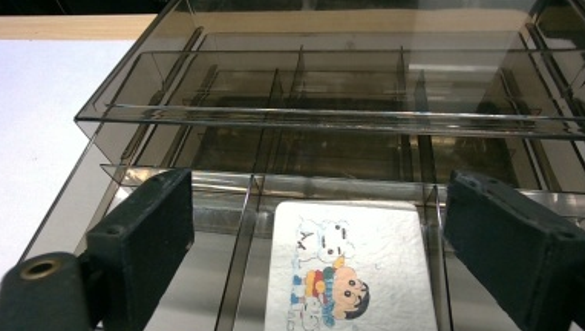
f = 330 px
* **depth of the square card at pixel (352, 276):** 12.0 centimetres
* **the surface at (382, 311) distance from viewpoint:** 11.2 centimetres
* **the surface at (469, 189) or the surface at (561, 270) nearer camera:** The surface at (561, 270)
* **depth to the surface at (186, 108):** 14.5 centimetres
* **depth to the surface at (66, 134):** 29.2 centimetres
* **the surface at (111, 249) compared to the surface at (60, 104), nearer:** The surface at (111, 249)
